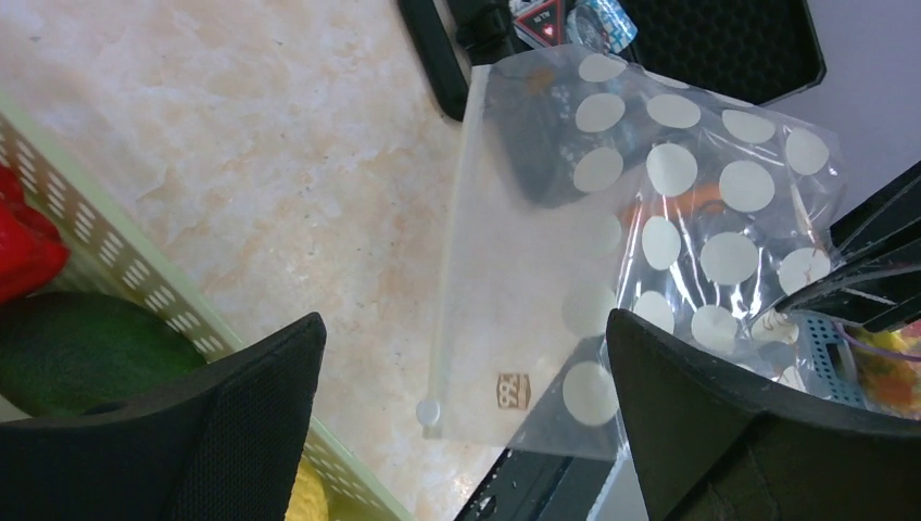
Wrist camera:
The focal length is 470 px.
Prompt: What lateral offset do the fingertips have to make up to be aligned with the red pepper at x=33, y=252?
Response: left 17.3 centimetres

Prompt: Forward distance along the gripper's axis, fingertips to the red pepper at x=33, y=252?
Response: 3.9 centimetres

